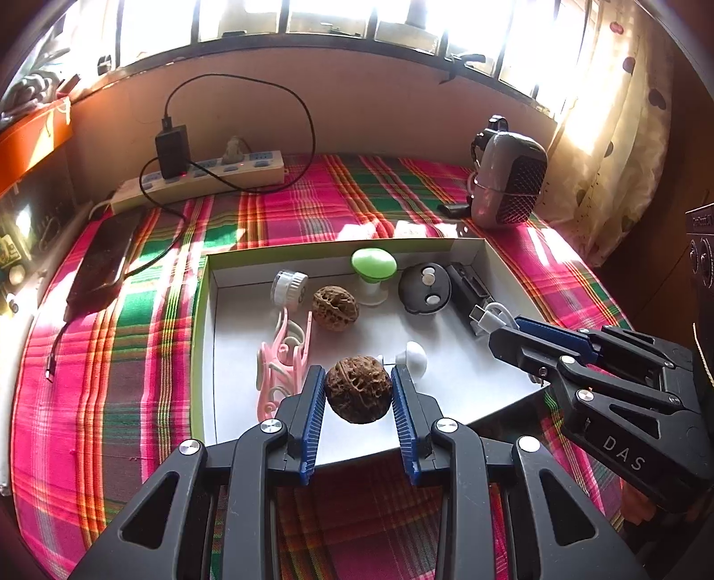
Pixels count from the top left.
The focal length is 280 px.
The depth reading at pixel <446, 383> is 173 mm.
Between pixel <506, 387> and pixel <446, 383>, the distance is 51 mm.
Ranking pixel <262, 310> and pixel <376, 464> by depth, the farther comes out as pixel <262, 310>.
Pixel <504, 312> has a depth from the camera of 141 mm.
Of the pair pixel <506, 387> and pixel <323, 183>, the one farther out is pixel <323, 183>.
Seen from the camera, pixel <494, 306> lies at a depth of 145 mm.
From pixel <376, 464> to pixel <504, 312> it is 112 mm.
